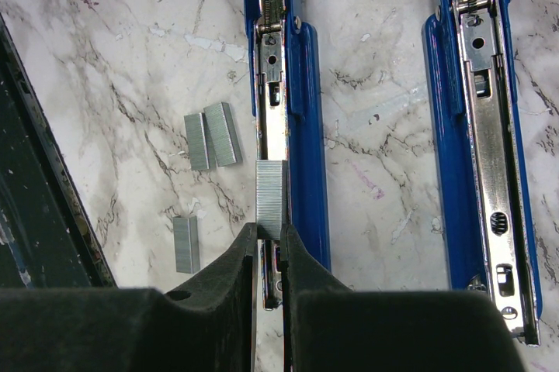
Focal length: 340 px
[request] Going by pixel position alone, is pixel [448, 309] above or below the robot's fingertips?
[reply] below
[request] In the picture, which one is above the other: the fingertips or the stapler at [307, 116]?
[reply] the stapler at [307, 116]
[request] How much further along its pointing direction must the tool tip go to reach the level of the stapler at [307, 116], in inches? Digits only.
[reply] 2.2
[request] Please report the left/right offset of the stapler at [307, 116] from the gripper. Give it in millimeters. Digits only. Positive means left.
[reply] -16
